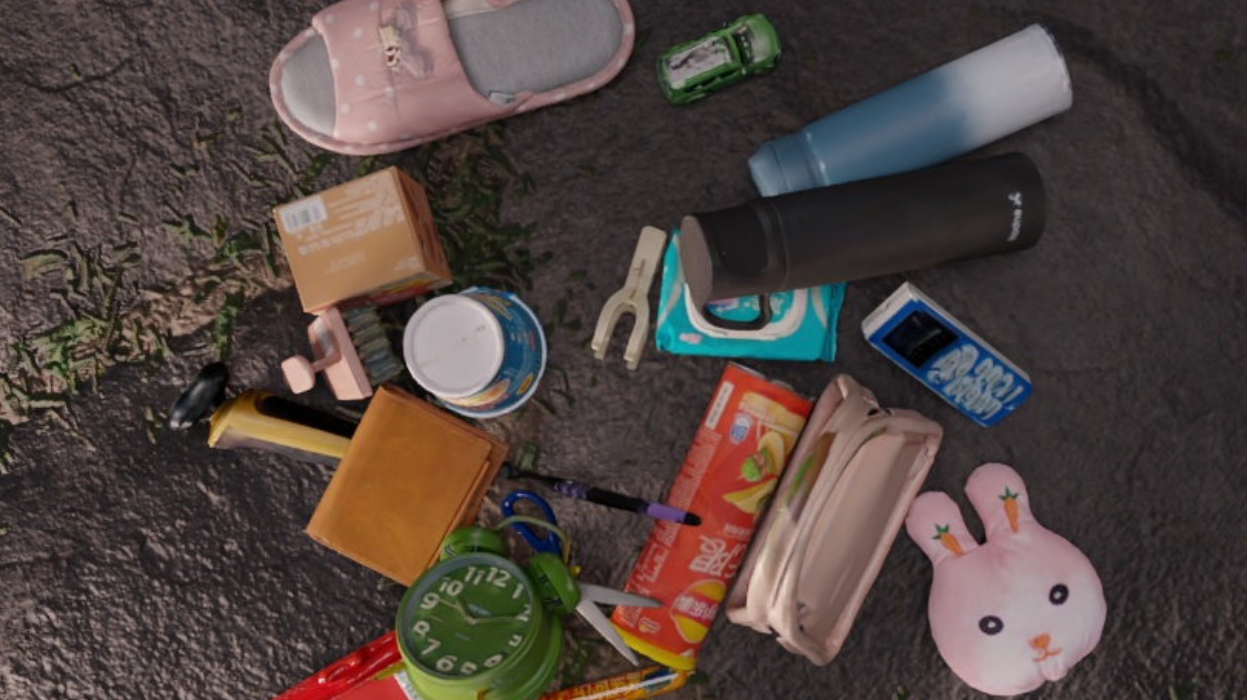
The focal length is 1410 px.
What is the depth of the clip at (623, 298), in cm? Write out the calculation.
Edge pixels: (645, 226), (602, 360)
Actual span across the view ≈ 10.0 cm
Apparent span = √((645 - 602)² + (360 - 226)²) = 141 px
Depth = focal length × actual span / apparent span = 1410 × 10.0 / 141 = 100.0 cm
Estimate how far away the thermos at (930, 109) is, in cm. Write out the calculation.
Edge pixels: (758, 192), (1064, 60)
Actual span across the view ≈ 23.4 cm
Apparent span = √((1064 - 758)² + (192 - 60)²) = 333 px
Depth = focal length × actual span / apparent span = 1410 × 23.4 / 333 = 99.1 cm
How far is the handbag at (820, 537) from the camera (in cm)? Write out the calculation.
Edge pixels: (905, 410), (785, 649)
Actual span across the view ≈ 17.5 cm
Apparent span = √((905 - 785)² + (649 - 410)²) = 267 px
Depth = focal length × actual span / apparent span = 1410 × 17.5 / 267 = 92.4 cm
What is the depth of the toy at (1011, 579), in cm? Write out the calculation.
Edge pixels: (966, 480), (1062, 679)
Actual span across the view ≈ 15.7 cm
Apparent span = √((1062 - 966)² + (679 - 480)²) = 221 px
Depth = focal length × actual span / apparent span = 1410 × 15.7 / 221 = 100.2 cm
